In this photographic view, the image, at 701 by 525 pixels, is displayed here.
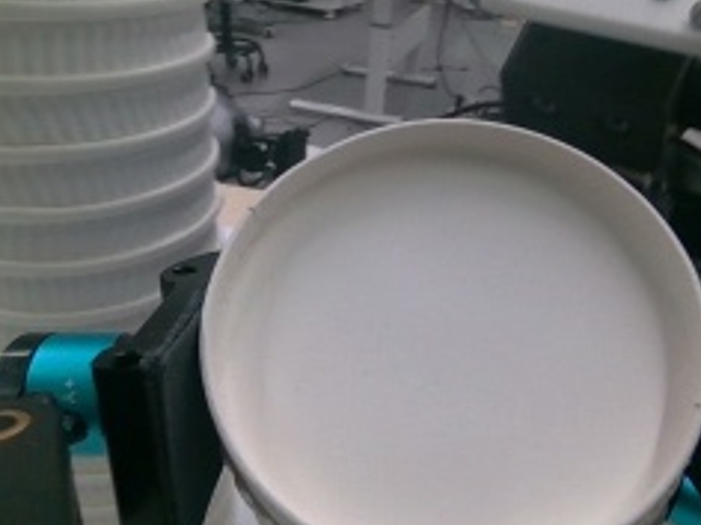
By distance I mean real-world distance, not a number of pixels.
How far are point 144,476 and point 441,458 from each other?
0.117 feet

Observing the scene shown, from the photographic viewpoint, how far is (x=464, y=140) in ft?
0.298

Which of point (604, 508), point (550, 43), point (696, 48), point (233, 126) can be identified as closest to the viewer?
point (604, 508)

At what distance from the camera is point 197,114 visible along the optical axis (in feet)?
0.549

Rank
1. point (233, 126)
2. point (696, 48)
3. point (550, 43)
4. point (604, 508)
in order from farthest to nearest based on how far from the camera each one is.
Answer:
point (233, 126) → point (550, 43) → point (696, 48) → point (604, 508)

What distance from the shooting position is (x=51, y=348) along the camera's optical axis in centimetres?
8.6

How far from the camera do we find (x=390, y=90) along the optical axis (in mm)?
3450

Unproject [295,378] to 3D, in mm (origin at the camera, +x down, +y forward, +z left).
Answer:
(15, 83, 7)

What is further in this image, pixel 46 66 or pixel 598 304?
pixel 46 66

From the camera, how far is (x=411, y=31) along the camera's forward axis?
3469mm

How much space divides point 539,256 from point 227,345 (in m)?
0.043

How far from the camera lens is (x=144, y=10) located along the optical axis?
143 millimetres

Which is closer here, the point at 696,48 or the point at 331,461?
the point at 331,461

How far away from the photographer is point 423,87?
352.2cm

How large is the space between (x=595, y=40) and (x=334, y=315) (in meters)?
0.107

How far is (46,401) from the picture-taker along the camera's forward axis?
73mm

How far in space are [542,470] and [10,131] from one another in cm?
12.7

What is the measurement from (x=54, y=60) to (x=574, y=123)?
0.399ft

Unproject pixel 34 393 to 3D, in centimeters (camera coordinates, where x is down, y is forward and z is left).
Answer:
(1.6, 8.1, 3.9)

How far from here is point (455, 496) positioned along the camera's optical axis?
2.96 inches

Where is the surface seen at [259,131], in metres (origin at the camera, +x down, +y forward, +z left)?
(-0.427, 2.157, 0.294)

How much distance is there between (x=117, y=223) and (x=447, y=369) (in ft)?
0.347

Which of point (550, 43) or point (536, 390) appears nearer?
point (536, 390)
